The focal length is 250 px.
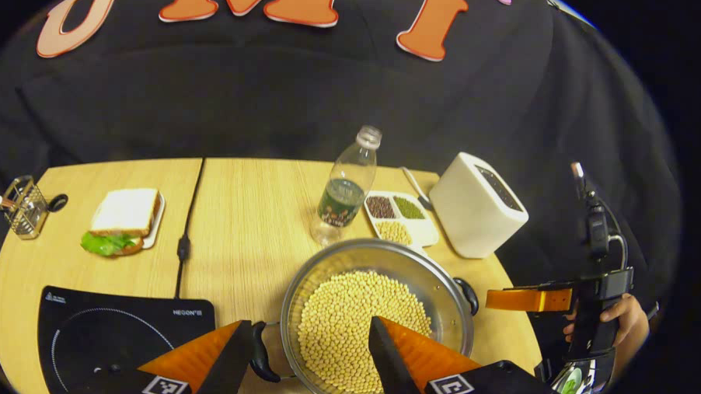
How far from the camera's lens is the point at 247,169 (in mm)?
460

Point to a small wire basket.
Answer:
(23,206)

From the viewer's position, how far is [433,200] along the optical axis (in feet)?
1.70

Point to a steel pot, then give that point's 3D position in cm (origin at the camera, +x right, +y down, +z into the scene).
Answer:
[441, 285], at (12.7, 12.9, 29.8)

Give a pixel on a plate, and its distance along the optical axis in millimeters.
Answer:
[155,224], 276 millimeters

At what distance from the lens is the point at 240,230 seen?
0.34 m

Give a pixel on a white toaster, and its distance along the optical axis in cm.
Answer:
[478, 203], 38.5 cm

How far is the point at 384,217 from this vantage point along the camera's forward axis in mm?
428

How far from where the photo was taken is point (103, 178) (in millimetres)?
311

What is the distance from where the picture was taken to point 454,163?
46.8cm

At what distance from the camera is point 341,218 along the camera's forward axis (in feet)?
1.05

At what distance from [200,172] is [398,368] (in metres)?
0.47

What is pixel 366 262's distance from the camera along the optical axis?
31.4 centimetres

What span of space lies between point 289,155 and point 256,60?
0.27 metres

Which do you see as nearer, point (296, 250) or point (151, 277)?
point (151, 277)

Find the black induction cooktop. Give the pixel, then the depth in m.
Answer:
[113, 332], 0.122 m

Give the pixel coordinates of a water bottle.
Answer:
(346,188)

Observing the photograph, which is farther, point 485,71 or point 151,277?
point 485,71

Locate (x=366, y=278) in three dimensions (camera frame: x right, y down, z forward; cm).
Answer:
(2.4, 12.1, 31.3)

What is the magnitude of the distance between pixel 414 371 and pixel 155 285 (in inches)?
12.12

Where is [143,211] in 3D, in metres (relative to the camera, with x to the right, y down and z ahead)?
(-0.285, 0.017, 0.258)

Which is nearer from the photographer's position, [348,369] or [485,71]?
[348,369]

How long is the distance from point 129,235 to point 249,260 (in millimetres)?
177
